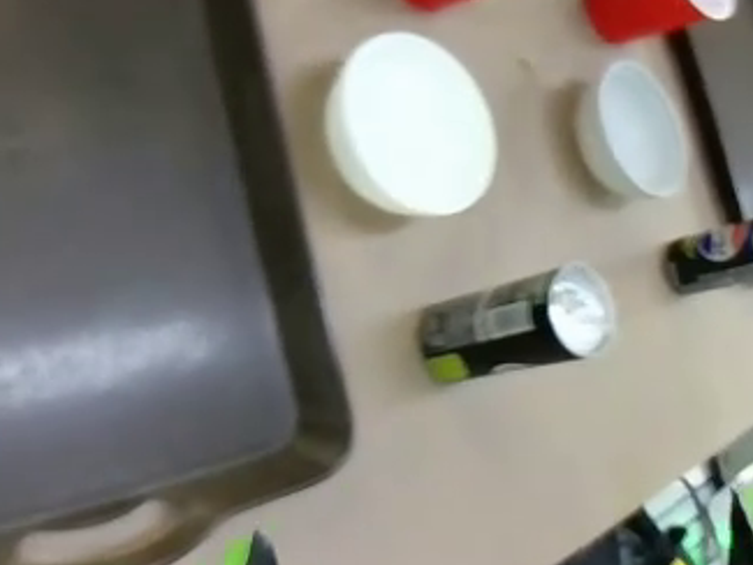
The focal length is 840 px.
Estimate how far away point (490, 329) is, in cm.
46.2
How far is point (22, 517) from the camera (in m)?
0.33
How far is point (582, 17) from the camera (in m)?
0.70
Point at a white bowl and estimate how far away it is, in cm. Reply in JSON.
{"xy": [629, 126], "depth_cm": 66.2}
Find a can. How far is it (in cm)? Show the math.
Position in the image: (545, 318)
Opposite edges: (505, 285), (529, 367)
Size in the image = √((529 - 505)² + (367 - 285)²) = 85 px
Physical size ≈ 4.7 cm
Distance from the camera = focal length × physical size / size in the image = 840 × 4.7 / 85 = 46.4 cm
